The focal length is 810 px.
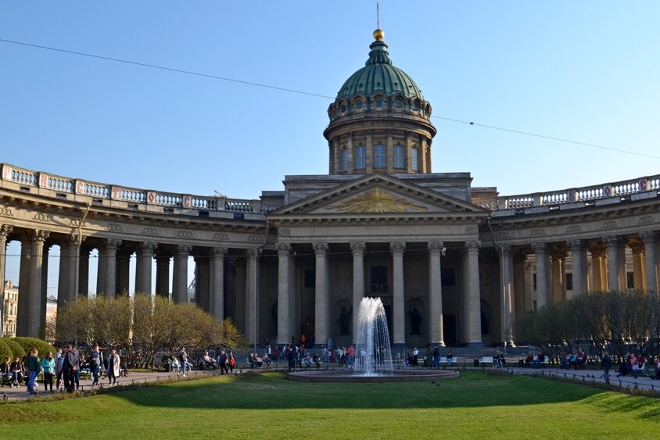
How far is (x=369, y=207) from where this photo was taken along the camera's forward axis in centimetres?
6400

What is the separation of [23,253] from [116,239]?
6.73 m

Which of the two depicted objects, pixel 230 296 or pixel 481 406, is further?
pixel 230 296

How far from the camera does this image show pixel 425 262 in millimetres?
70736

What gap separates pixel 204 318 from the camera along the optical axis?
162ft

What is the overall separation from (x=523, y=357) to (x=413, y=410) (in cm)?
3662

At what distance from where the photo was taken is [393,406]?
25789mm

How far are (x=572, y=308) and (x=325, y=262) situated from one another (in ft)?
75.8

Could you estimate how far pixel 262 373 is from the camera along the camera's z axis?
142ft

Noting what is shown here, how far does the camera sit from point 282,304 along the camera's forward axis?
63.8 metres

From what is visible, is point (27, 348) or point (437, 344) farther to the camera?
point (437, 344)

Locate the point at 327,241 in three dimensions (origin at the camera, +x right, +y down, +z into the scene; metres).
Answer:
(-0.21, 1.69, 64.53)

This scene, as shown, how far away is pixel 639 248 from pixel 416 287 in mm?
19010

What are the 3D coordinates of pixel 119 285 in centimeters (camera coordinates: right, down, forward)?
(-1710, 534, 6604)

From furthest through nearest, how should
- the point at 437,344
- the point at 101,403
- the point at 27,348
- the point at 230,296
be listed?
1. the point at 230,296
2. the point at 437,344
3. the point at 27,348
4. the point at 101,403

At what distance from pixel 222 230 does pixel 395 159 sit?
2134cm

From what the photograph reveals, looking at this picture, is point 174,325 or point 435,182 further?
point 435,182

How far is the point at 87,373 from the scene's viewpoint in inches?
1519

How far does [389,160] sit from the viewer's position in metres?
79.0

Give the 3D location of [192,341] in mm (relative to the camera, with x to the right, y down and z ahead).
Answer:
(-7997, 7124, 47287)

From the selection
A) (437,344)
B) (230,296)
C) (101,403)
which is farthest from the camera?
(230,296)

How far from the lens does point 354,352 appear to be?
52998mm

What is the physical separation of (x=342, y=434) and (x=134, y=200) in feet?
156
